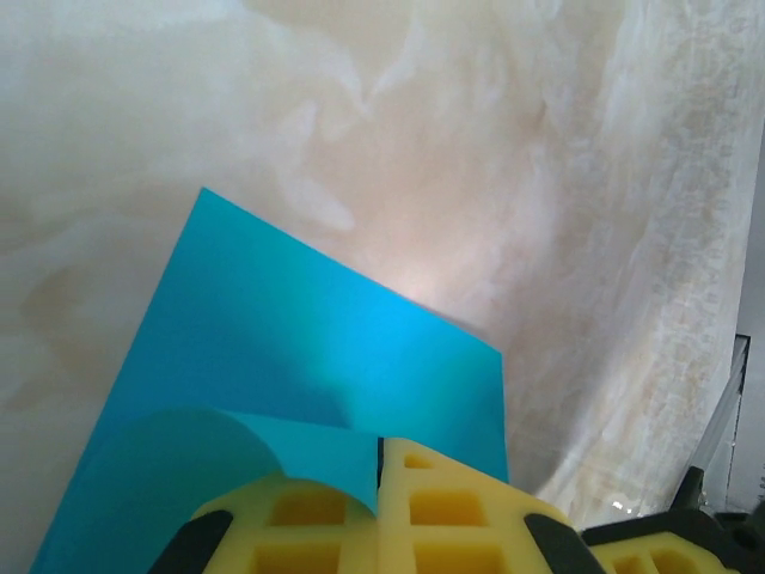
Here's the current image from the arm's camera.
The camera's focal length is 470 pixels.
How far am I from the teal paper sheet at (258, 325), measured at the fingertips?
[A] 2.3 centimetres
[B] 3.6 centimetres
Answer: [B] 3.6 centimetres
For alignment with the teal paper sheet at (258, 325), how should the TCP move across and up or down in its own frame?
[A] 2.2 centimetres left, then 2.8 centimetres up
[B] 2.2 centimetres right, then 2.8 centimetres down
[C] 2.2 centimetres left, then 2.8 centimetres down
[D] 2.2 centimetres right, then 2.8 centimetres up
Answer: [A] 2.2 centimetres left, then 2.8 centimetres up
